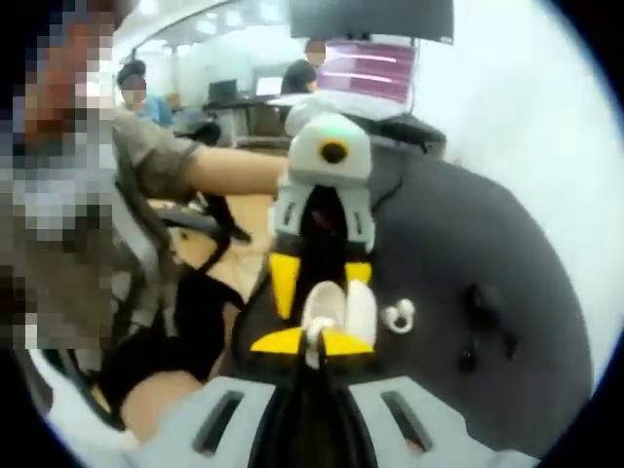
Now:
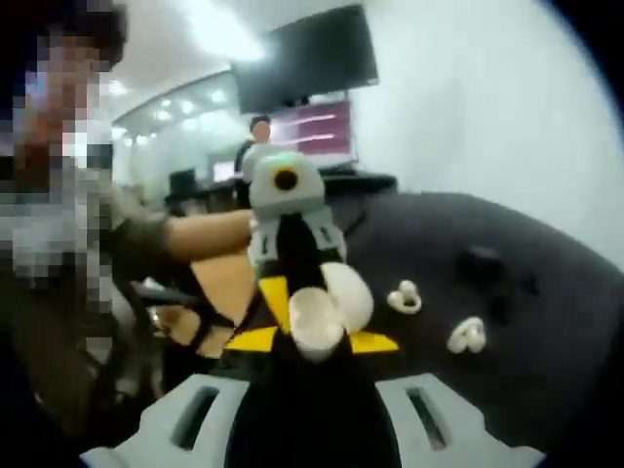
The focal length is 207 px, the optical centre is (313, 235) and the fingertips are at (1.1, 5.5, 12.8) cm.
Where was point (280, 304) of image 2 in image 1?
[286, 291]
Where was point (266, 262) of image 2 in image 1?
[285, 235]
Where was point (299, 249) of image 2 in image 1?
[327, 230]
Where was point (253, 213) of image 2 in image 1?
[287, 170]
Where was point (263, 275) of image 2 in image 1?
[277, 249]
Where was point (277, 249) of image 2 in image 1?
[301, 222]
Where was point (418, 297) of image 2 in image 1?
[411, 319]
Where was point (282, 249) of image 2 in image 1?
[306, 224]
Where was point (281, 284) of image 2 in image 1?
[292, 265]
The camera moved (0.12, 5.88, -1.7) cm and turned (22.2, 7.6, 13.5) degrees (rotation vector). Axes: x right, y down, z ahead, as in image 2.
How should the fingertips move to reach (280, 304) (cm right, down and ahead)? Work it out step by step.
In image 1: (286, 291)
Lens distortion: small
Corrected for the turn = (286, 291) rotated by (-22.2, -7.6, -13.5) degrees = (277, 406)
Shift in y = 406 - 304 = 102 px
Pixels from centre = 406 - 235 = 171 px
Depth = (focal length * move down - pixels from centre * move ahead) / shift = (207 * 5.88 - 171 * (-1.7)) / 102 = (1217.16 - (-290.7)) / 102 = 1507.86 / 102 = 14.8 cm
Right of the camera: about -2.5 cm
Down from the camera: about 5.2 cm
Offset = (right, down, depth) - fingertips = (-2.5, 5.2, 14.8) - (1.1, 5.5, 12.8) = (-3.6, -0.3, 2.0) cm
Between the fingers? no
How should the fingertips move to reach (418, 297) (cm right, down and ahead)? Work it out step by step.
In image 1: (411, 319)
Lens distortion: noticeable, but triangulation still works here
Corrected for the turn = (411, 319) rotated by (-22.2, -7.6, -13.5) degrees = (428, 394)
Shift in y = 394 - 297 = 97 px
Pixels from centre = 394 - 235 = 159 px
Depth = (focal length * move down - pixels from centre * move ahead) / shift = (207 * 5.88 - 159 * (-1.7)) / 97 = (1217.16 - (-270.3)) / 97 = 1487.46 / 97 = 15.3 cm
Right of the camera: about 8.9 cm
Down from the camera: about 5.4 cm
Offset = (right, down, depth) - fingertips = (8.9, 5.4, 15.3) - (1.1, 5.5, 12.8) = (7.8, -0.1, 2.5) cm
Between the fingers? no
